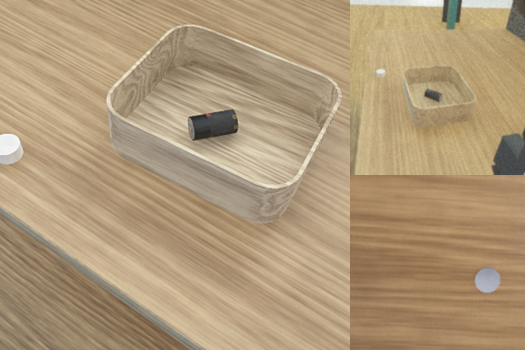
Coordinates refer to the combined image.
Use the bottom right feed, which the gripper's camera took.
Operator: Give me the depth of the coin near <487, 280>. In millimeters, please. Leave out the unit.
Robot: 217
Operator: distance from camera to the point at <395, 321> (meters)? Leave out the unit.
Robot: 0.229
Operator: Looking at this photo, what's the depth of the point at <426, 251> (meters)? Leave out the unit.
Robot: 0.216
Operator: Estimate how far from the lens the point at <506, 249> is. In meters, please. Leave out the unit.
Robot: 0.214
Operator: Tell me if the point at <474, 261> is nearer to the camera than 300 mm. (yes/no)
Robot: yes
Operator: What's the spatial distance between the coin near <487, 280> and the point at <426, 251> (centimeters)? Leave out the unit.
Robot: 6.3
